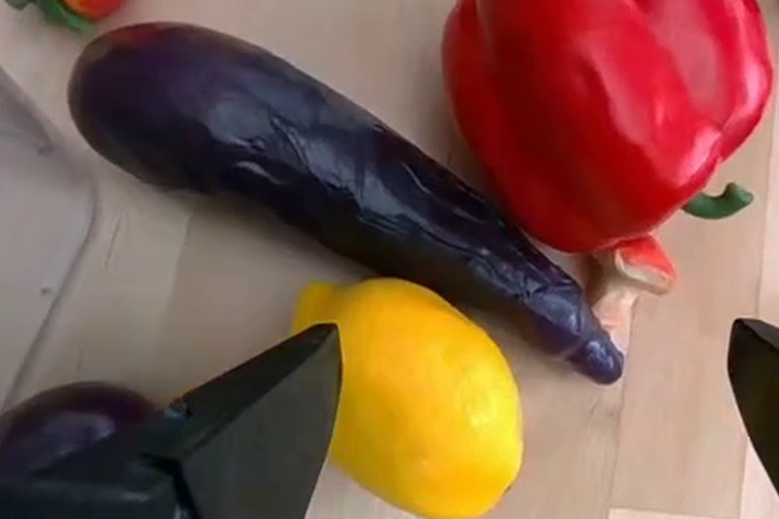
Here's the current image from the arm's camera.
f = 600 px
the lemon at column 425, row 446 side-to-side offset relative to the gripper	2 cm to the left.
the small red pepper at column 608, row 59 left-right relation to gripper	Right.
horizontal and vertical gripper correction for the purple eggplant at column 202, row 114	7 cm to the left, then 4 cm up.
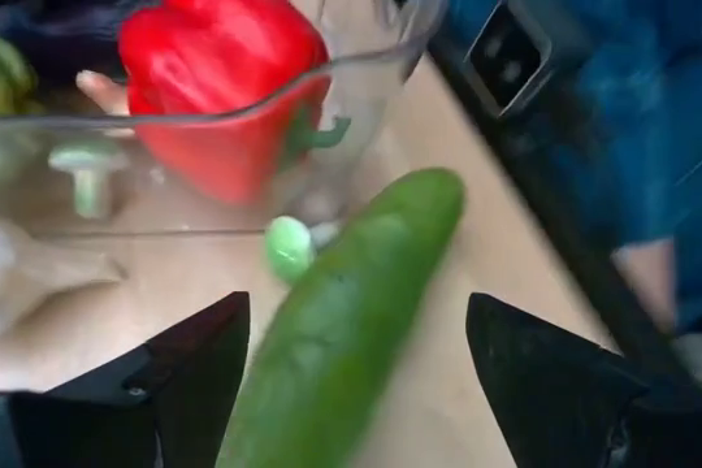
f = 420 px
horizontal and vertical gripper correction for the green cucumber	1 cm to the left, then 2 cm down.
